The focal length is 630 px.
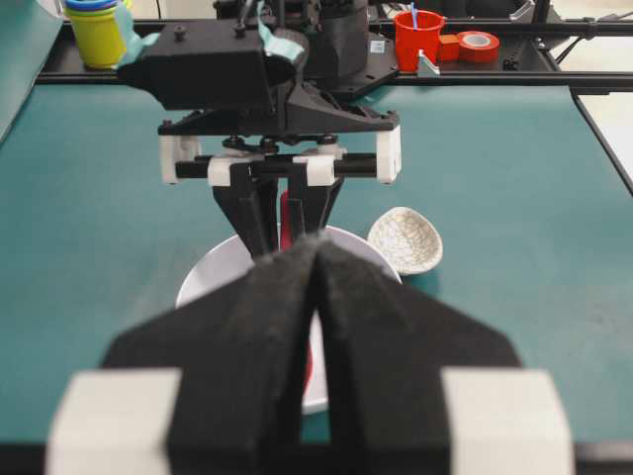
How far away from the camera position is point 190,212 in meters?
0.61

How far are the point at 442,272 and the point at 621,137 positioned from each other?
36.2 cm

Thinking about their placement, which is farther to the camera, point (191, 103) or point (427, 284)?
point (427, 284)

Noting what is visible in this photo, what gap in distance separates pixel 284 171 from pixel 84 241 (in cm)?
29.7

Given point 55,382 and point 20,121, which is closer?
point 55,382

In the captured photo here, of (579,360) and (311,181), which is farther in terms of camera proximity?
(579,360)

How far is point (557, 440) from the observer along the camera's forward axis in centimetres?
5.3

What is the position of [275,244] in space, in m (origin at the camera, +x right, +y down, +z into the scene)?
(-0.018, 0.007, 0.381)

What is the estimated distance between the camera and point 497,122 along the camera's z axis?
733 millimetres

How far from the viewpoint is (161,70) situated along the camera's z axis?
0.907ft

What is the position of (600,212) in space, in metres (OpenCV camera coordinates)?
(0.285, -0.020, 0.604)

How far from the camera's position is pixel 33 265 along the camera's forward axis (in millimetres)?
553

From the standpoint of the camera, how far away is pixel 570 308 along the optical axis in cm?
51.2

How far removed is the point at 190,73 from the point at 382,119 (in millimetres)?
120

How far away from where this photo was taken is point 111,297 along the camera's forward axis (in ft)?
1.72

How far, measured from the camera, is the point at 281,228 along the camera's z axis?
14.69 inches

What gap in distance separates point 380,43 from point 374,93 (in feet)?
0.41
